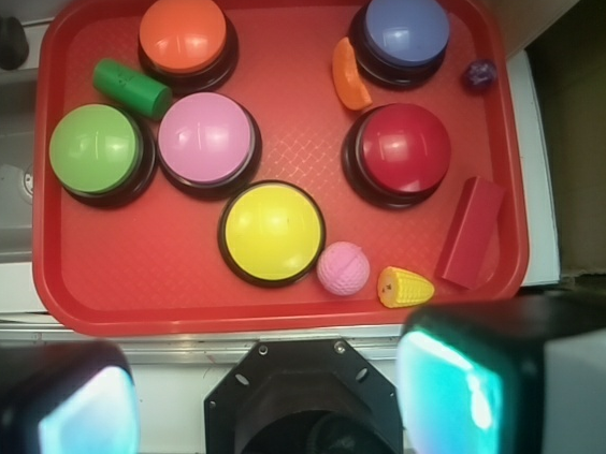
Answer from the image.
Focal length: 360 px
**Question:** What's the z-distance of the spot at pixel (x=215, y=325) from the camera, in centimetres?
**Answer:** Depth: 27.6 cm.

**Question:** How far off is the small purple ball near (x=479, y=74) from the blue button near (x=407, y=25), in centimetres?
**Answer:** I'd say 7.6 cm.

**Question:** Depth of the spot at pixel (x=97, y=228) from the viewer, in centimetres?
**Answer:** About 28.5 cm.

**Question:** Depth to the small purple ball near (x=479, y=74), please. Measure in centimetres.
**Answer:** Approximately 30.9 cm.

